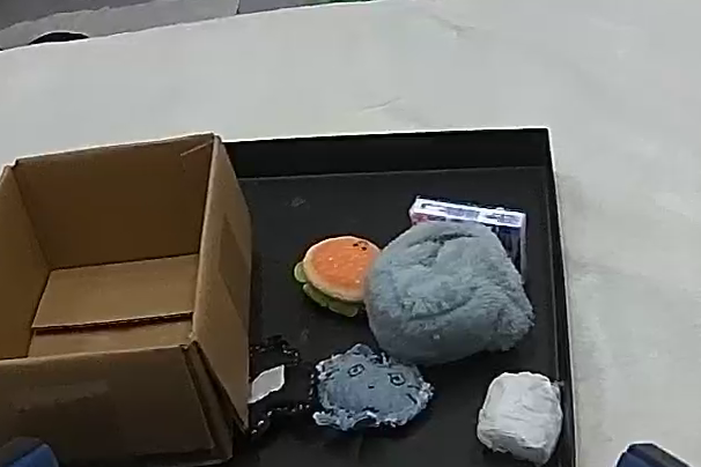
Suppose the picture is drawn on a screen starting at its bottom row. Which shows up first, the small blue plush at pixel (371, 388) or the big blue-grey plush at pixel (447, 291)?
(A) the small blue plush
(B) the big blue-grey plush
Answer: (A)
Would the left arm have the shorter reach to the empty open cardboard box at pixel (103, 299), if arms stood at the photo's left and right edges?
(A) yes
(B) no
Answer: (A)
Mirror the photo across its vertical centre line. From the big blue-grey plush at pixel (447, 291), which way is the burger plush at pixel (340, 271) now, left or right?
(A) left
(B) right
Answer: (B)
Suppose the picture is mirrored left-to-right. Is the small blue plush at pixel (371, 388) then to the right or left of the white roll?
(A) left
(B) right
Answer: (B)
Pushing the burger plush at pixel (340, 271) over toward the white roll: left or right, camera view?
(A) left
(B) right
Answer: (B)
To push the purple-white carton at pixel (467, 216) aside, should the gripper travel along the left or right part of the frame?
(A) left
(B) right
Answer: (B)
